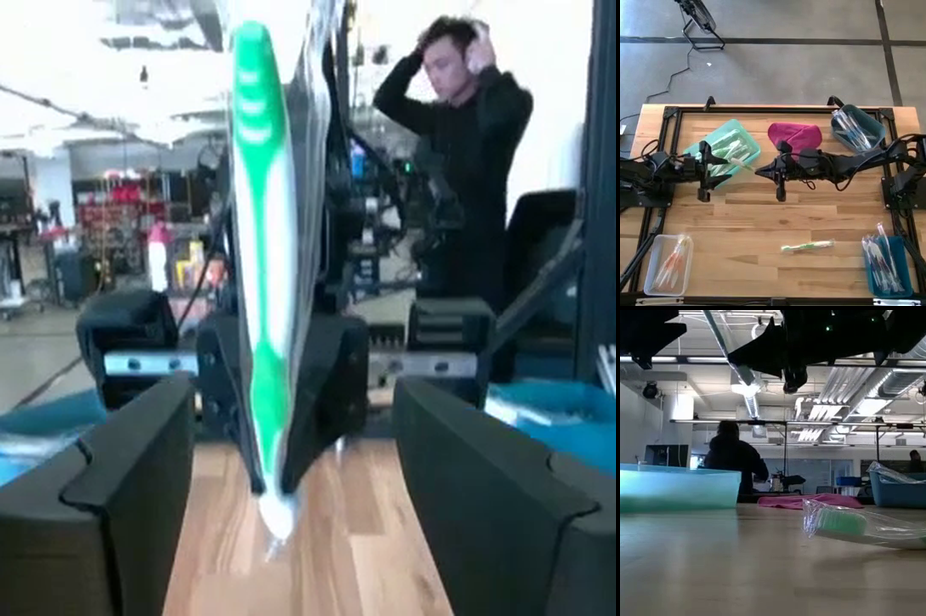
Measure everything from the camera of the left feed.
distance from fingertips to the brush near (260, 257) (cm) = 3.8
